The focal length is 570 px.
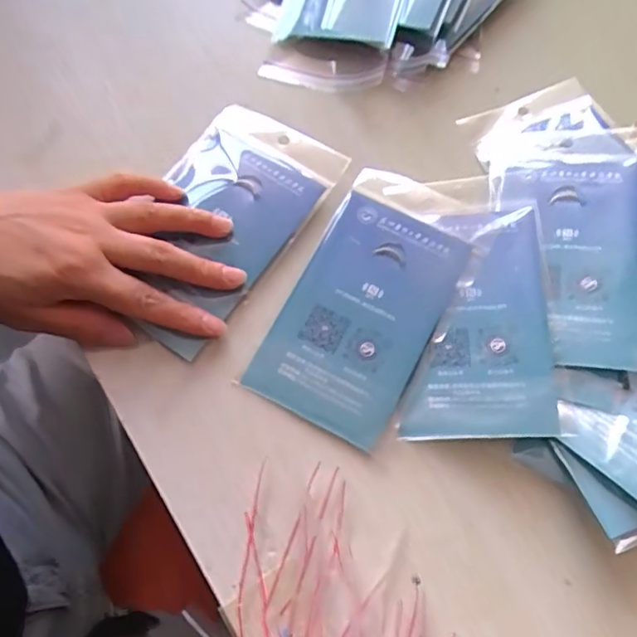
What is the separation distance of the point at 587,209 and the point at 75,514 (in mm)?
446

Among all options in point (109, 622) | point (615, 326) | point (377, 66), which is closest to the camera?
point (615, 326)

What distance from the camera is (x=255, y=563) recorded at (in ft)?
0.916

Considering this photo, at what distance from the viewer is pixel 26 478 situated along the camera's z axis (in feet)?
1.487

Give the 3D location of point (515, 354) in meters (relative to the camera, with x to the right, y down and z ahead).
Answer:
(0.107, 0.020, 0.309)

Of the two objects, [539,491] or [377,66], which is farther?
[377,66]

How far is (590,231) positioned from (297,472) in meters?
0.222

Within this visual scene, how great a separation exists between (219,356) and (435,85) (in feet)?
0.799

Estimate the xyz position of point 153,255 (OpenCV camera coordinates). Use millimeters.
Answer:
(-88, -34, 303)

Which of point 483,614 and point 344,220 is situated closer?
point 483,614

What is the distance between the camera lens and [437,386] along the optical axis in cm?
31.1

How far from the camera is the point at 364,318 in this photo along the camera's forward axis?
32.2cm

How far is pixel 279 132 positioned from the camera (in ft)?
1.230

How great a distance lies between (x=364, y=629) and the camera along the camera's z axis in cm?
26.9

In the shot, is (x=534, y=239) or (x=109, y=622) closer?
(x=534, y=239)

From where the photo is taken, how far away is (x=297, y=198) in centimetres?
35.2

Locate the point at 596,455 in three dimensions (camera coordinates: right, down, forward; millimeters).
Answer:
(140, 69, 287)

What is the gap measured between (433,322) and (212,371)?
126 mm

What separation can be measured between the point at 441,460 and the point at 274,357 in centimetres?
10.5

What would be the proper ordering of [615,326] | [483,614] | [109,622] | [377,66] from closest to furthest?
[483,614] → [615,326] → [377,66] → [109,622]

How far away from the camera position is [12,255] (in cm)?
28.3

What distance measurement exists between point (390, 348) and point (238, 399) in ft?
0.287

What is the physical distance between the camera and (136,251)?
0.299m
